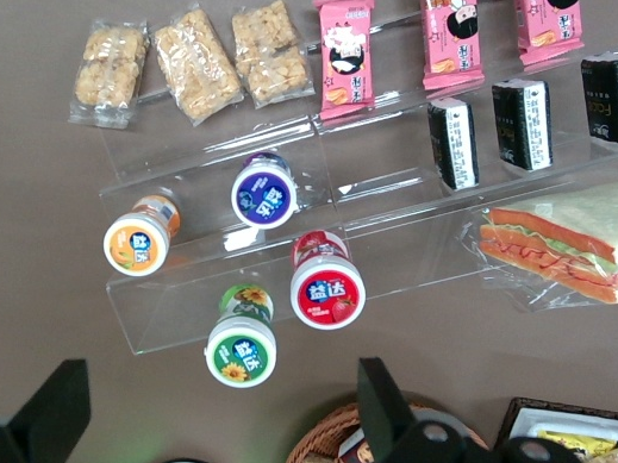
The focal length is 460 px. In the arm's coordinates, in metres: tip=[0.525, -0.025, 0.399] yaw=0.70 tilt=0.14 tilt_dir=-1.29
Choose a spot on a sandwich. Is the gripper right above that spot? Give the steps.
Sandwich: pixel (567, 237)
Where the gripper would land: (261, 196)
Error right in the picture ≈ 0.222 m
Error up in the picture ≈ -0.019 m
Picture right, in the arm's axes = (cos(yaw), sin(yaw)) = (cos(0.70), sin(0.70)) = (0.765, 0.644)
Picture up, in the arm's axes = (-sin(yaw), cos(yaw)) = (-0.644, 0.765)
Move = error right × picture right + error up × picture up = 0.222 × (0.765, 0.644) + (-0.019) × (-0.644, 0.765) = (0.182, 0.128) m
Goal = tip + move = (0.525, -0.025) + (0.182, 0.128) = (0.707, 0.103) m
Length of the move = √(0.182² + 0.128²) = 0.223 m
Lined up (within 0.02 m)? 0.223 ≥ 0.02, so no
